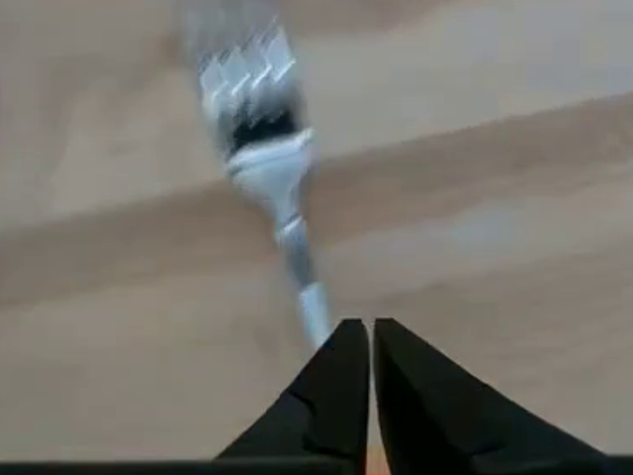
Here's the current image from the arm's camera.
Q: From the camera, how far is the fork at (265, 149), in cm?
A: 17.2 cm.
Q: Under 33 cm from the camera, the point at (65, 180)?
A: Yes.
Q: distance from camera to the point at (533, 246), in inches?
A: 7.1 in.
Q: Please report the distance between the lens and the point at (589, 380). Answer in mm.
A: 188 mm.
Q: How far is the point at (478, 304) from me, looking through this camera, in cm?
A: 18.3 cm.
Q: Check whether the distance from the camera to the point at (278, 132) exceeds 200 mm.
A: No.
